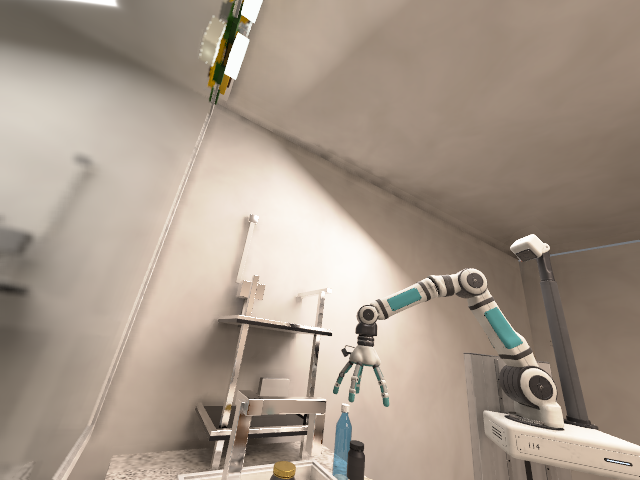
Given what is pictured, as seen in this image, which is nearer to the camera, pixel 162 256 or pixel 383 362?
pixel 162 256

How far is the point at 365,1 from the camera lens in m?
1.020

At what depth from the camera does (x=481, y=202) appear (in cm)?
220.0

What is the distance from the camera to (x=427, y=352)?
1.966 meters

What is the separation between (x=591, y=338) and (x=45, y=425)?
3905 mm

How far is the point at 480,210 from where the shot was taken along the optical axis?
7.600 feet

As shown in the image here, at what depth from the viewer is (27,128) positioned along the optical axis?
0.134 m

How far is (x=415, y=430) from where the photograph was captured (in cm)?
171.2

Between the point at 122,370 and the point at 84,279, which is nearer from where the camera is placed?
the point at 84,279

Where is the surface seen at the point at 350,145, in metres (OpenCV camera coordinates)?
(0.211, -0.655, 1.761)

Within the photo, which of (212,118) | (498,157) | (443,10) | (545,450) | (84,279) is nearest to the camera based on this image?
(84,279)

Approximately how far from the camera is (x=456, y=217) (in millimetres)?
2481

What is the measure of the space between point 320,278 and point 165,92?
1.356m

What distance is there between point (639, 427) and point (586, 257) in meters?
1.548

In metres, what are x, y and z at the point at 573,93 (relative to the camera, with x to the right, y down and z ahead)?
(1.252, -0.724, 1.256)

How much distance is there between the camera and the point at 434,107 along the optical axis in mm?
1417

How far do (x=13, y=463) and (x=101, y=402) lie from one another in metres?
0.874

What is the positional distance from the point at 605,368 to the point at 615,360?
11.4cm

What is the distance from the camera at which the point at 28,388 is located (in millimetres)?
252

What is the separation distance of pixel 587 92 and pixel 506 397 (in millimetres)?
1474

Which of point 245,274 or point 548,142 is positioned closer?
point 245,274

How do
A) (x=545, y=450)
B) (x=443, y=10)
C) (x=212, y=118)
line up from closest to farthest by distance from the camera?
(x=545, y=450)
(x=443, y=10)
(x=212, y=118)

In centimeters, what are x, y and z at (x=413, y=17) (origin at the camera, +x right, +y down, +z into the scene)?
(38.6, -91.9, 105.0)
